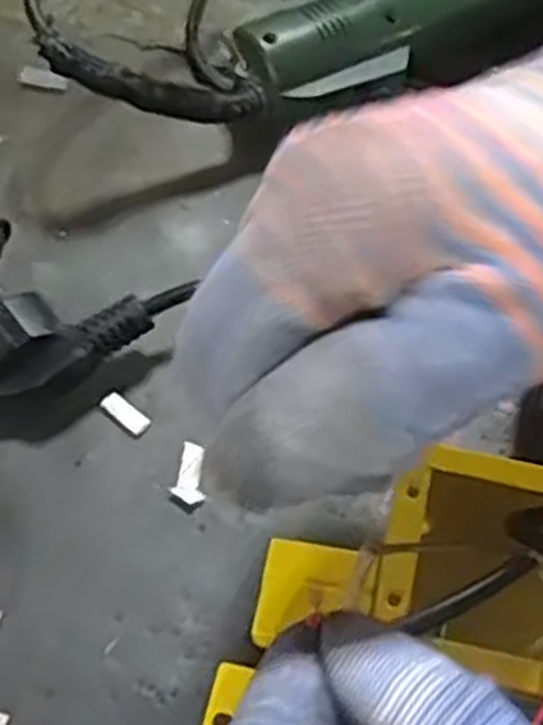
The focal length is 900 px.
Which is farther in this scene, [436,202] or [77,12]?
[77,12]

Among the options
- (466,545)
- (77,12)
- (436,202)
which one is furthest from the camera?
(77,12)

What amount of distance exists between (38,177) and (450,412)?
263 mm

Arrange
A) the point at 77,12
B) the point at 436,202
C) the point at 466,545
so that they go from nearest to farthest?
the point at 436,202, the point at 466,545, the point at 77,12

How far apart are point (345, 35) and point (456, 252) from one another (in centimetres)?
22.6

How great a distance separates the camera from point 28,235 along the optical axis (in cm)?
35.7

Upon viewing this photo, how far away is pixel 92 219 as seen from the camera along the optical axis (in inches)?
14.22

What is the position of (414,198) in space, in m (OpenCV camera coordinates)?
(0.025, -0.028, 0.151)

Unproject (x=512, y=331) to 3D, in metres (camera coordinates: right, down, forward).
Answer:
(0.042, -0.005, 0.152)

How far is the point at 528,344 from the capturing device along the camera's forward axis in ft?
0.50

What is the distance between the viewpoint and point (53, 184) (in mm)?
369

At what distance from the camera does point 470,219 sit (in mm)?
150

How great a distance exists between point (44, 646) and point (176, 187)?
177 mm

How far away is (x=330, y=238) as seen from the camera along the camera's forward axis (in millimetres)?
153

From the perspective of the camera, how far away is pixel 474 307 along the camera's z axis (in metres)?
0.15

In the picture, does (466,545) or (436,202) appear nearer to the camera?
(436,202)

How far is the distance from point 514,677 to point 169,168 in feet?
0.78

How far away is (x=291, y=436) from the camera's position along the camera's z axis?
15.4 cm

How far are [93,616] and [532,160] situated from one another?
0.20 metres

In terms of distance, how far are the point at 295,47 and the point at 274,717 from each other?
0.26 m

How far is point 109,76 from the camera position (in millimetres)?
321

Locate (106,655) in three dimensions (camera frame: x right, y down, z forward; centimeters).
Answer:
(-4.8, 8.6, 28.6)
